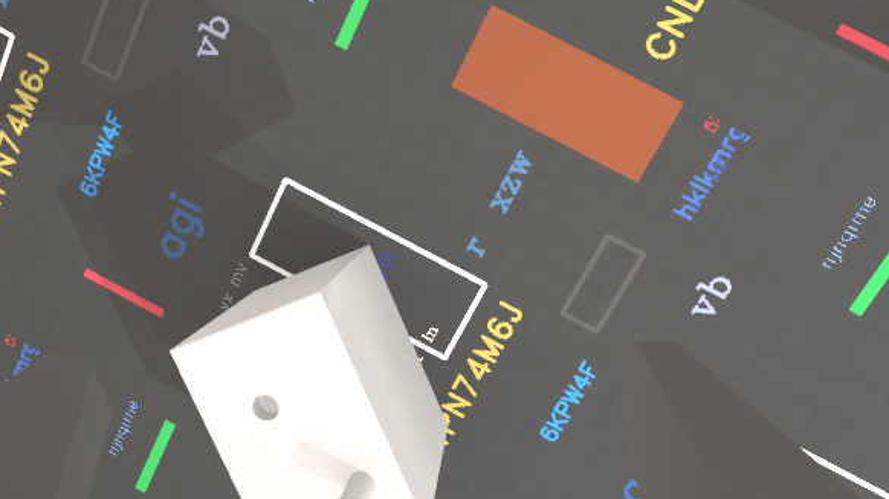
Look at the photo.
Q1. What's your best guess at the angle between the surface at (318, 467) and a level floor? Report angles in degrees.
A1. 0

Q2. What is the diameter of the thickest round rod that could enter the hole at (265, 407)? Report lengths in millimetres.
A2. 6

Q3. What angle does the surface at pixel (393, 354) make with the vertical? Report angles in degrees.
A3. 0

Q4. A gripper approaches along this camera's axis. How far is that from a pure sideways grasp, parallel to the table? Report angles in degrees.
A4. 78

